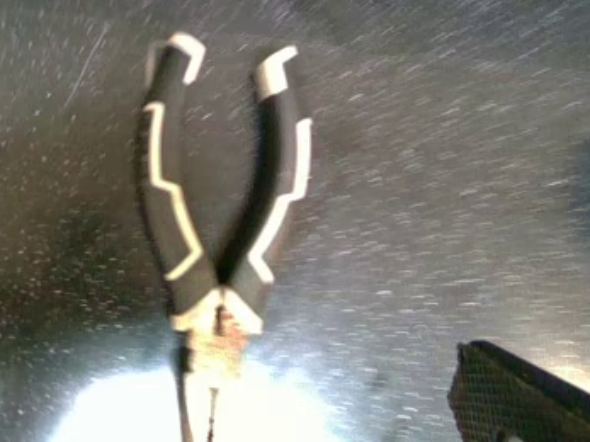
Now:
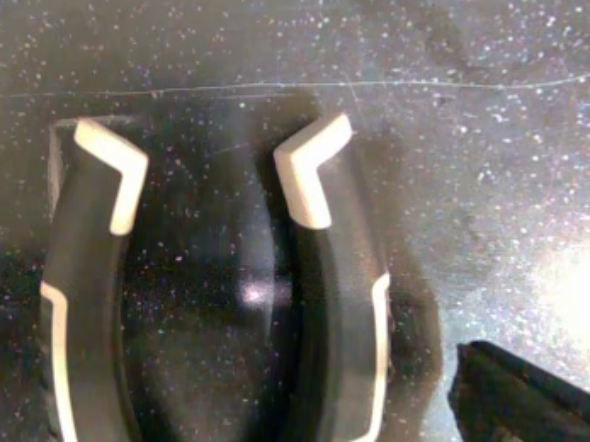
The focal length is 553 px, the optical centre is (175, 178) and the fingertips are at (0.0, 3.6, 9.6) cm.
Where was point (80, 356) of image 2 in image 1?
[166, 135]
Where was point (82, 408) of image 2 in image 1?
[164, 160]
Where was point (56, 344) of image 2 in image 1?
[154, 127]
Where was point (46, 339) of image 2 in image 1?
[147, 128]
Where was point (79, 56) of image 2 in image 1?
[168, 13]
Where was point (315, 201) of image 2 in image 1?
[276, 81]
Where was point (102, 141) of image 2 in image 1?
[186, 40]
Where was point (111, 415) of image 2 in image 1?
[176, 167]
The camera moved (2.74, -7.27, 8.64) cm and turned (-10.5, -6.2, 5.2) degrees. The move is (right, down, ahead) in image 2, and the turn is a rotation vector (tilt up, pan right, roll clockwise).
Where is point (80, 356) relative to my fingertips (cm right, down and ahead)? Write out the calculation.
Match in image 1: (166, 135)
Lens distortion: small
Corrected for the turn = (166, 135) rotated by (10.5, 6.2, -5.2) degrees = (218, 28)
Shift in y = 28 - 356 = -328 px
Pixels from centre = 28 - 178 = -150 px
Depth = (focal length * move down - pixels from centre * move ahead) / shift = (553 * (-7.27) - (-150) * 8.64) / (-328) = (-4020.31 - (-1296)) / (-328) = -2724.31 / (-328) = 8.3 cm
Right of the camera = (x - centre x) * depth / focal length = (80 - 175) * 8.3 / 553 = -1.4 cm
Down from the camera = (y - centre y) * depth / focal length = (356 - 178) * 8.3 / 553 = 2.7 cm
From the fingertips = (right, down, depth) - fingertips = (-1.4, 2.7, 8.3) - (0.0, 3.6, 9.6) = (-1.4, -0.9, -1.3) cm
Is that point where the fingertips would close? maybe
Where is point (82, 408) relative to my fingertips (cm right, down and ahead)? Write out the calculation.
Match in image 1: (164, 160)
Lens distortion: small
Corrected for the turn = (164, 160) rotated by (10.5, 6.2, -5.2) degrees = (218, 55)
Shift in y = 55 - 408 = -353 px
Pixels from centre = 55 - 178 = -123 px
Depth = (focal length * move down - pixels from centre * move ahead) / shift = (553 * (-7.27) - (-123) * 8.64) / (-353) = (-4020.31 - (-1062.72)) / (-353) = -2957.59 / (-353) = 8.4 cm
Right of the camera = (x - centre x) * depth / focal length = (82 - 175) * 8.4 / 553 = -1.4 cm
Down from the camera = (y - centre y) * depth / focal length = (408 - 178) * 8.4 / 553 = 3.5 cm
From the fingertips = (right, down, depth) - fingertips = (-1.4, 3.5, 8.4) - (0.0, 3.6, 9.6) = (-1.4, -0.1, -1.2) cm
Is that point where the fingertips would close? yes
